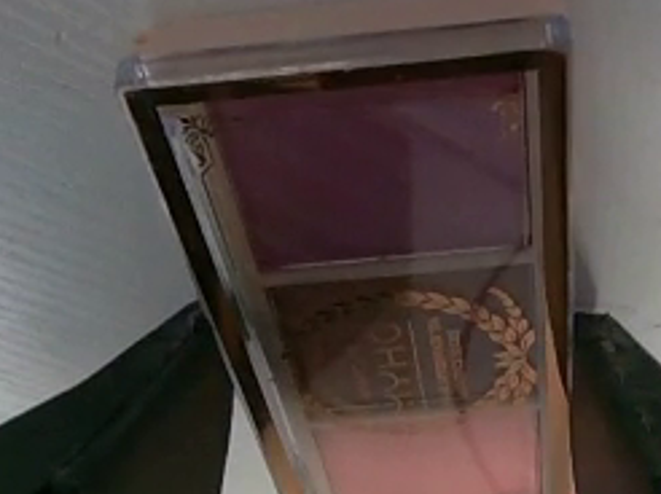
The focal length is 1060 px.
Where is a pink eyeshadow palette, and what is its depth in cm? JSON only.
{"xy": [361, 154], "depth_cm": 12.1}
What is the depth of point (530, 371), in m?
0.15
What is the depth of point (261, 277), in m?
0.14
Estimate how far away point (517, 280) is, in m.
0.14
